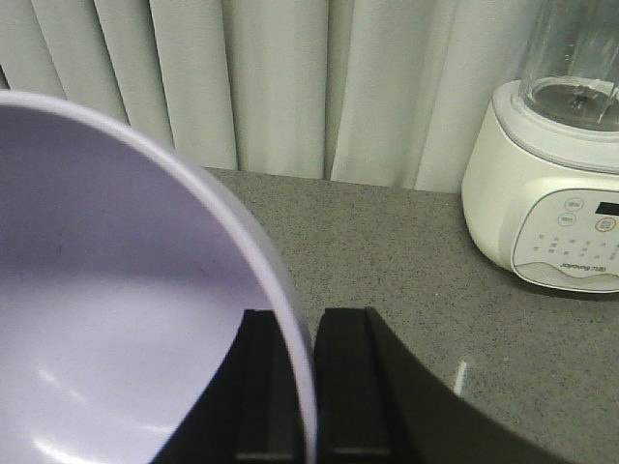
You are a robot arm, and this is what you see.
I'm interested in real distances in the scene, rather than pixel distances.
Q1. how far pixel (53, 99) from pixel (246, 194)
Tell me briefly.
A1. Looks like 57 centimetres.

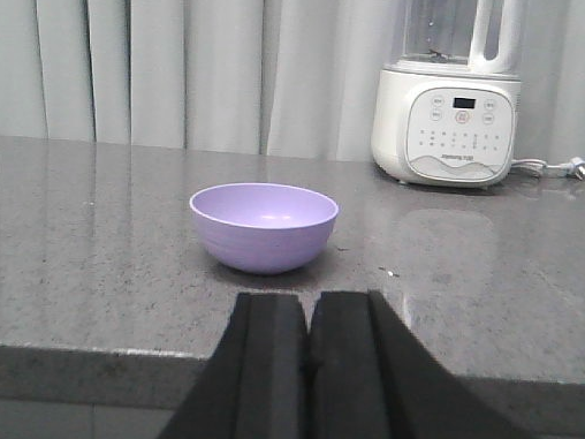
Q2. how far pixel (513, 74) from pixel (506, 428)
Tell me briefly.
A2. Looks like 81 centimetres.

